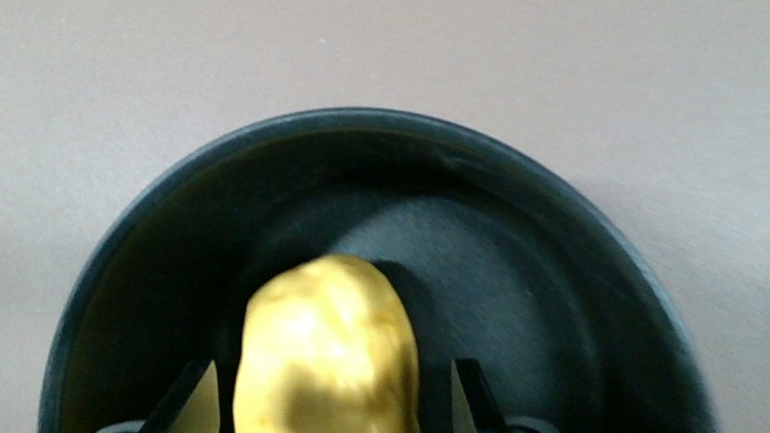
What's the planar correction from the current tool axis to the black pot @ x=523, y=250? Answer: 6.8 cm to the right, then 2.9 cm up
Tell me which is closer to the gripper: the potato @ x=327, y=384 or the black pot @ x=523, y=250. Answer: potato
